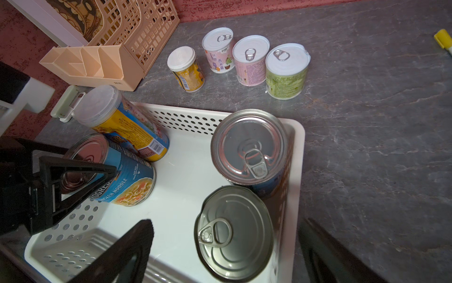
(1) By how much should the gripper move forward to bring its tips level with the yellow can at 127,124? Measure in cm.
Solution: Approx. 16.4 cm.
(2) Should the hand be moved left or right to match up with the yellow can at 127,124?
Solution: left
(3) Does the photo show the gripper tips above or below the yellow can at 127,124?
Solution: In the photo, the gripper tips are below the yellow can at 127,124.
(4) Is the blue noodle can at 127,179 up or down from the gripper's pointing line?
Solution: Go down.
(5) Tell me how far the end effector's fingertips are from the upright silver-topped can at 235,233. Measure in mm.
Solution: I estimate 59 mm.
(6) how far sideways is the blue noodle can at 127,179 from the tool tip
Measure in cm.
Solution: 14.9 cm left or so.
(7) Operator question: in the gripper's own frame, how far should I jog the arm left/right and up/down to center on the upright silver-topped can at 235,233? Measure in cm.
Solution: It's 1.0 cm right and 4.9 cm down.
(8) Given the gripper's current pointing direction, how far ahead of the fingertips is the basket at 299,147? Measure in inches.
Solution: It's 4.0 in.
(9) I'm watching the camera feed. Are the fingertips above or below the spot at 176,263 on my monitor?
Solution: In the image, the fingertips are above the spot at 176,263.
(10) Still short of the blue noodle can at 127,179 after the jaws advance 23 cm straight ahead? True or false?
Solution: false
